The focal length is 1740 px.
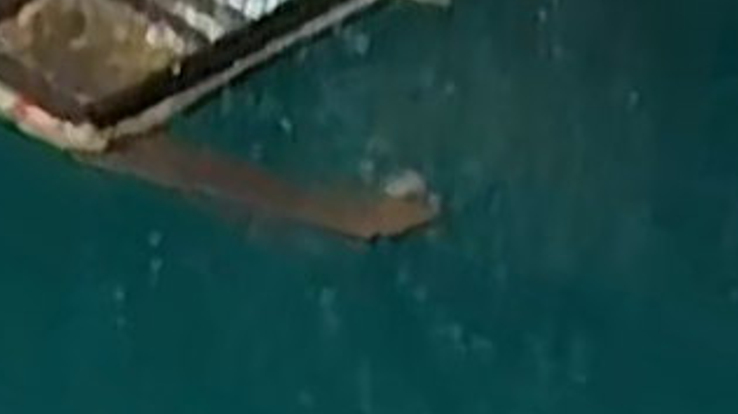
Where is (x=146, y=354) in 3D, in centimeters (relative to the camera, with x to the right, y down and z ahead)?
(-5.1, 3.4, 41.2)

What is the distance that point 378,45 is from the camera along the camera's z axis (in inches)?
20.46

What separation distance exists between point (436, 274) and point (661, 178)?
7.5cm

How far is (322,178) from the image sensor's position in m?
0.47

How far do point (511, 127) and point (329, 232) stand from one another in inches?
2.80

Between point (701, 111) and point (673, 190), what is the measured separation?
3.7 cm

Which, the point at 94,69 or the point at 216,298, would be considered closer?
the point at 216,298

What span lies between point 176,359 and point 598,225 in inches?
4.56

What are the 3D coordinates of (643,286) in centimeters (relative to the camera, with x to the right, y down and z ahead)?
(6.9, 2.0, 43.2)

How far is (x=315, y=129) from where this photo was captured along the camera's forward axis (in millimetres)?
485

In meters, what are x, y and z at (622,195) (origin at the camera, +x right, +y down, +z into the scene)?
(0.067, -0.003, 0.459)

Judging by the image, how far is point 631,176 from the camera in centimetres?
46.6

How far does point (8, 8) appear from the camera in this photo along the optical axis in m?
0.52

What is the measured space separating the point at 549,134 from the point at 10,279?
15.1 centimetres

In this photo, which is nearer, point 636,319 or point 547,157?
point 636,319

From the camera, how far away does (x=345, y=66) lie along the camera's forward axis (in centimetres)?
51.0

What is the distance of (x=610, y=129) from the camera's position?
48.3 centimetres

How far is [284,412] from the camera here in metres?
0.40

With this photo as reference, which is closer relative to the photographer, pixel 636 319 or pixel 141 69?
pixel 636 319

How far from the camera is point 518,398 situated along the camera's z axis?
15.48 inches

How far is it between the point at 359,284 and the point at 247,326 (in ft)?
0.10
